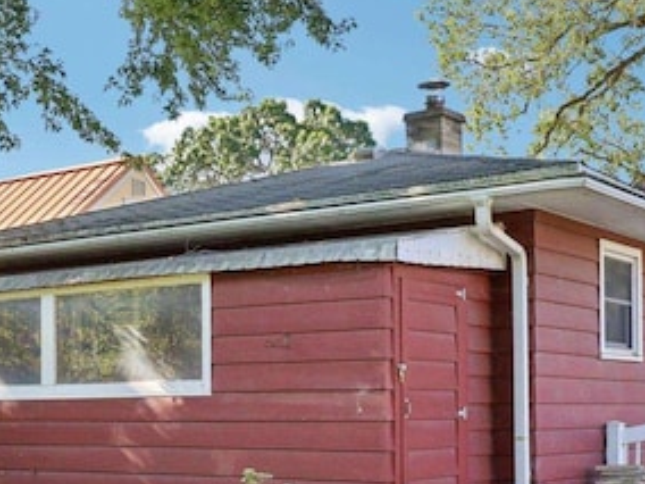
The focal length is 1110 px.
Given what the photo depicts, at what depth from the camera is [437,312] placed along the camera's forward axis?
296 inches

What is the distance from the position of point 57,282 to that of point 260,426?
7.40ft

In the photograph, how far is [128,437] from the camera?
8372 millimetres

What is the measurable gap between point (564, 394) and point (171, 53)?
5.43 metres

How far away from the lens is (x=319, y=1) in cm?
1101

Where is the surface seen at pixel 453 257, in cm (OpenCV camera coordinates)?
(89, 11, 754)

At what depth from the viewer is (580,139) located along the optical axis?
22160 mm

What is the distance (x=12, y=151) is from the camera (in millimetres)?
10585

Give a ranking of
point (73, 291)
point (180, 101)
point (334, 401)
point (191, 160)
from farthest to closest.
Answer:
point (191, 160), point (180, 101), point (73, 291), point (334, 401)

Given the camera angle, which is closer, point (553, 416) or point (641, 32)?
point (553, 416)

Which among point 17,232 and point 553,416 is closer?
point 553,416

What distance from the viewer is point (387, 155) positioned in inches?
460

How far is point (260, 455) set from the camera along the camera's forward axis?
24.8ft

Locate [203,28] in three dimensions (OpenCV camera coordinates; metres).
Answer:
(-1.16, -2.06, 10.81)

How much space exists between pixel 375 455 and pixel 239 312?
4.80ft

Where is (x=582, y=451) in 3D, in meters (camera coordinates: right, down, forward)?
(2.06, 1.65, 8.69)

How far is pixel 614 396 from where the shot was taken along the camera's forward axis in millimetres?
9256

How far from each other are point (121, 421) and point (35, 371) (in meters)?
1.14

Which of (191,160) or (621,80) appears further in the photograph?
(191,160)

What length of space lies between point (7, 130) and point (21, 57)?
2.60ft

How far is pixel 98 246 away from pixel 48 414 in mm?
1435

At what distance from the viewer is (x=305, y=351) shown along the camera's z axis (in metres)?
7.35

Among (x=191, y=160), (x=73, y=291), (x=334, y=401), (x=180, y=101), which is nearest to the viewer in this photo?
(x=334, y=401)
